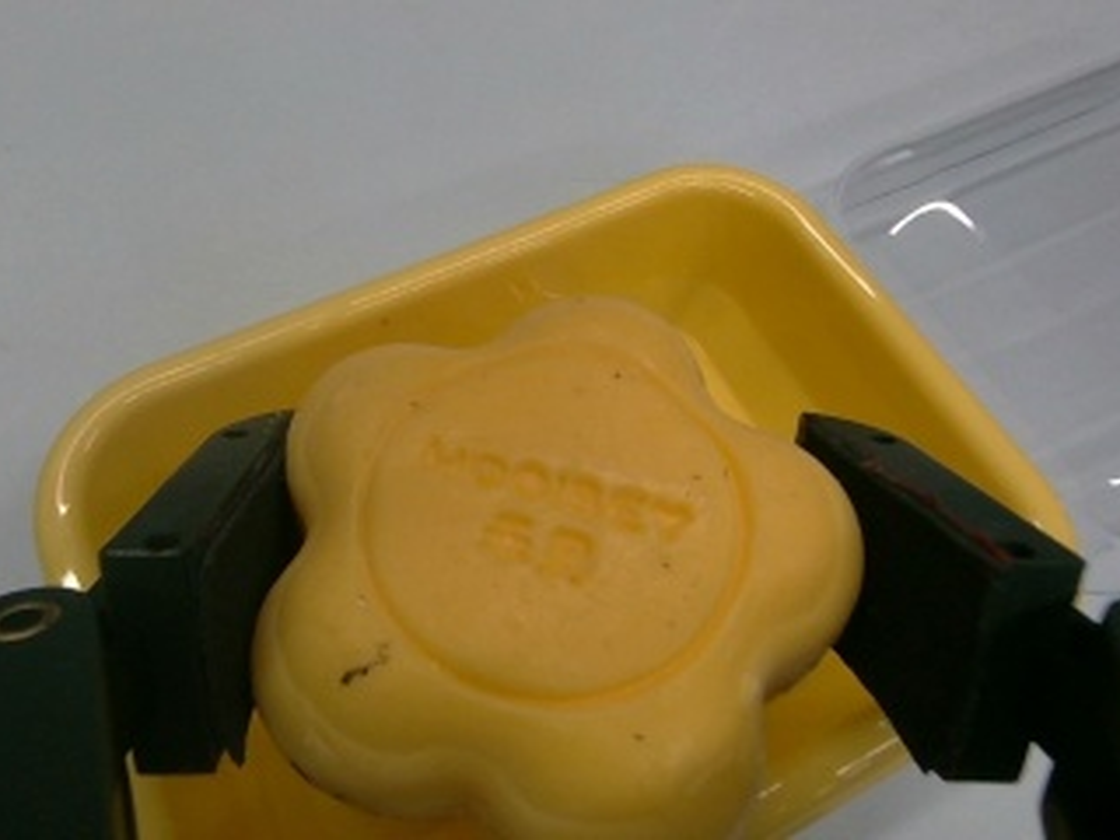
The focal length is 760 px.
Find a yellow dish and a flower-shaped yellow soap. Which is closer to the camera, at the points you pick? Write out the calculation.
Yellow dish: pixel (701, 243), depth ≈ 13.5 cm
Flower-shaped yellow soap: pixel (568, 582), depth ≈ 6.0 cm
Depths: 6.0 < 13.5
Closer to the camera: flower-shaped yellow soap
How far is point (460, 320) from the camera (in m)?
0.124
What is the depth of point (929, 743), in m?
0.072
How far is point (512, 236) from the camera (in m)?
0.122
